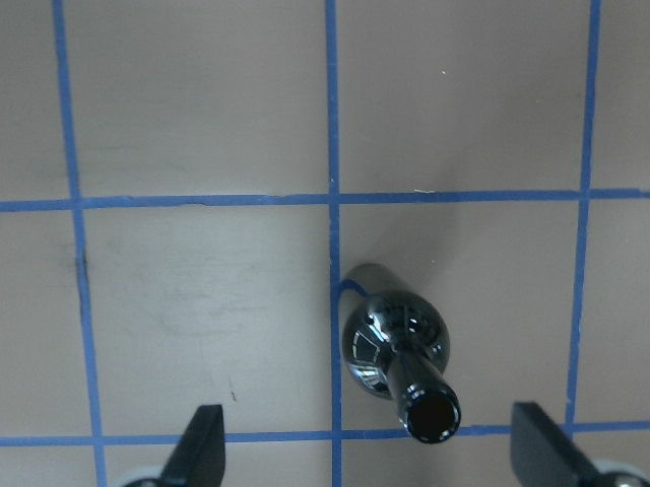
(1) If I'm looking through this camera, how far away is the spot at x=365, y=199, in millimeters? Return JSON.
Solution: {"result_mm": 478}
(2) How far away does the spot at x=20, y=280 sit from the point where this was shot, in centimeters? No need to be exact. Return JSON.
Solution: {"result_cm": 49}
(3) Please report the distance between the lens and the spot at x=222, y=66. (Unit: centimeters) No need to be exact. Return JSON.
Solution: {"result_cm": 46}
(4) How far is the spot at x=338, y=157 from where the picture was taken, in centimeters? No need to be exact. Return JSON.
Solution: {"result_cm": 47}
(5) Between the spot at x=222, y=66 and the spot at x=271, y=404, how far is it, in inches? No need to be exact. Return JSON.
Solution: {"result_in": 14}
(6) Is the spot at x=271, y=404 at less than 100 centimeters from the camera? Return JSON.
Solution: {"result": true}
